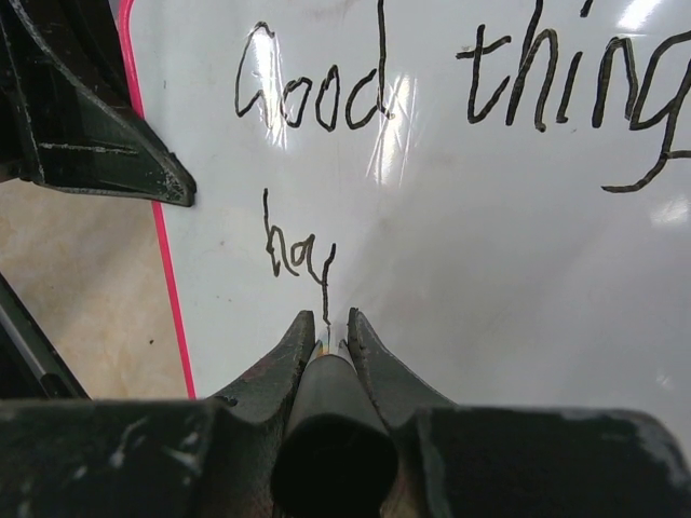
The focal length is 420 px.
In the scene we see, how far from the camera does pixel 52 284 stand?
0.433m

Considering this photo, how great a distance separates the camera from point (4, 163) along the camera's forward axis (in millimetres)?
208

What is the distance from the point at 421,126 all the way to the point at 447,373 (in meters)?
0.107

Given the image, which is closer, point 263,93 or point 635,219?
point 635,219

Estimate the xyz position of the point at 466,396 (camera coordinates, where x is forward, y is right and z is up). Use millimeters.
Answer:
(191, 55, -61)

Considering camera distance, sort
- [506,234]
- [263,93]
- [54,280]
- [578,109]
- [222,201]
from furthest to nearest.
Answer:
[54,280] → [222,201] → [263,93] → [506,234] → [578,109]

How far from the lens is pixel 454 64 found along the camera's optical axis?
0.144 metres

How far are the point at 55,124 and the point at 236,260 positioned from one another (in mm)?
114

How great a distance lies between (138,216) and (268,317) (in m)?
0.267

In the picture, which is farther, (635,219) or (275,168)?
(275,168)

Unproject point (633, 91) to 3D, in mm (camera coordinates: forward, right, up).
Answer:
(125, 86, 51)

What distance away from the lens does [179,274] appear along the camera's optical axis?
245 mm

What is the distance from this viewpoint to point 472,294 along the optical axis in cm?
17.1

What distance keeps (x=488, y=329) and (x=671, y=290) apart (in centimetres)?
6.3

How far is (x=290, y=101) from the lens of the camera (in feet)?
0.575

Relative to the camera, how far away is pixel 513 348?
0.562 ft

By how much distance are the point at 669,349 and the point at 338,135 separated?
0.144 m

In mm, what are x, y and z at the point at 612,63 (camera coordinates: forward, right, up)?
(125, 80, 60)

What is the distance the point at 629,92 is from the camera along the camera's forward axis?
12.5 cm

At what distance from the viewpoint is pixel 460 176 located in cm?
15.6

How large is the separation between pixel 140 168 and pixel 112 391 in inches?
9.40

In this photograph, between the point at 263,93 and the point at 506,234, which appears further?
the point at 263,93

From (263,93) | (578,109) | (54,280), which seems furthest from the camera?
(54,280)
